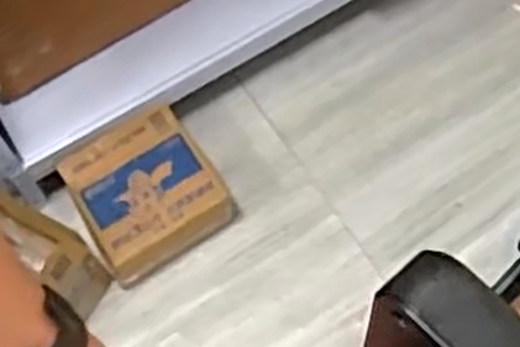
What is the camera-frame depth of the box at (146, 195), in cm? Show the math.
Edge pixels: (87, 231), (206, 156)
True size across the line of sight ≈ 22.4 cm
Size in the image = sqrt((206 - 87)^2 + (231 - 156)^2) = 141 px
Focal length ≈ 920 px
Depth = focal length * true size / size in the image = 920 * 22.4 / 141 = 146.2 cm
